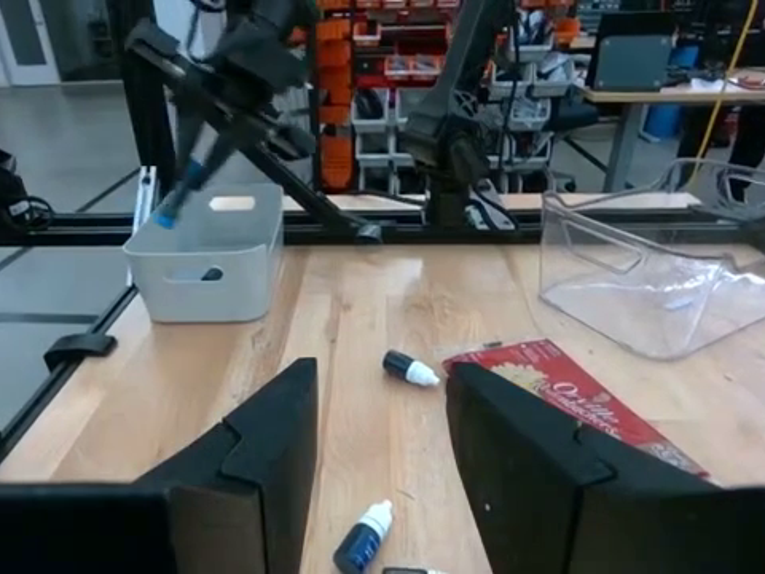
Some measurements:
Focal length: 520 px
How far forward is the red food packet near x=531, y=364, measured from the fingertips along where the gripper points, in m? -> Roughly 0.277 meters
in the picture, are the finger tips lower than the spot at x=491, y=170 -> Yes
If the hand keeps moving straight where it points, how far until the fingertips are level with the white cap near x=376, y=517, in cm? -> Roughly 13.9 centimeters
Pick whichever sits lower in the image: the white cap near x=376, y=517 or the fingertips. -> The white cap near x=376, y=517
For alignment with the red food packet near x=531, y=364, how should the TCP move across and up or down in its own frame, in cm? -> Right 15.4 centimeters, down 14.9 centimeters
